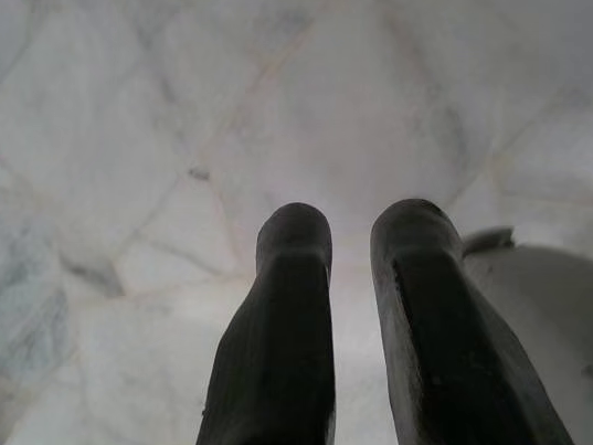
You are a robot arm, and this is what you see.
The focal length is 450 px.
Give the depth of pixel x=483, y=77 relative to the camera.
It's about 0.537 m away.
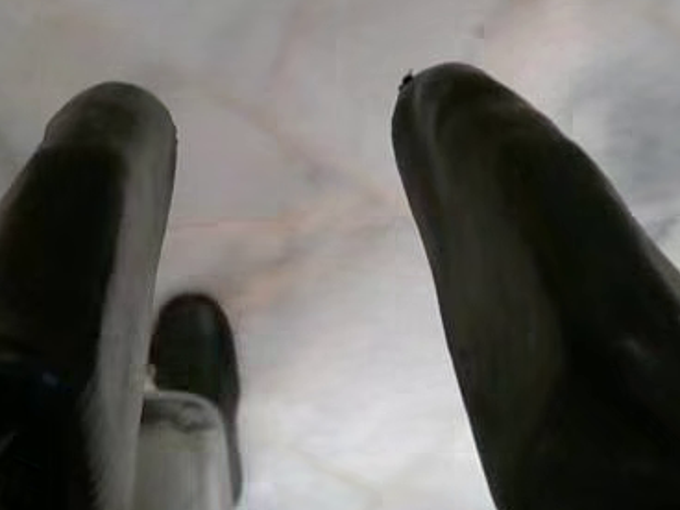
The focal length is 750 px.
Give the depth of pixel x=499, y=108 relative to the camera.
It's about 0.084 m away.
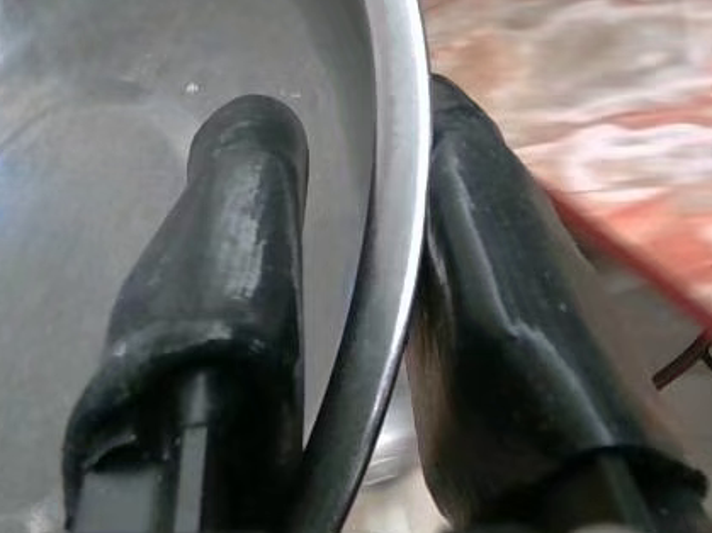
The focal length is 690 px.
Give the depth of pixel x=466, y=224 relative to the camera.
It's about 0.065 m away.
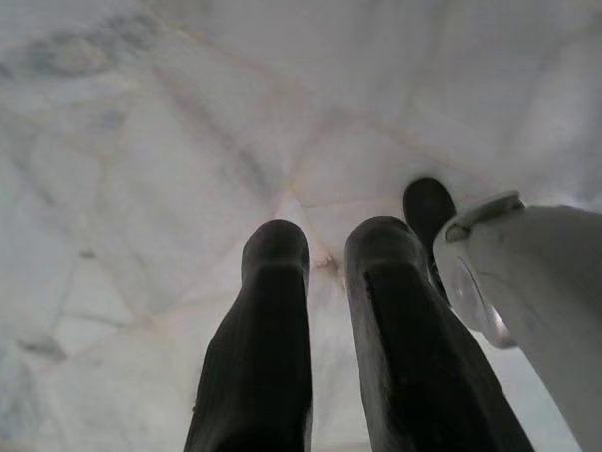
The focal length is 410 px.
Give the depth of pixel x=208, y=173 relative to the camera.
It's about 0.632 m away.
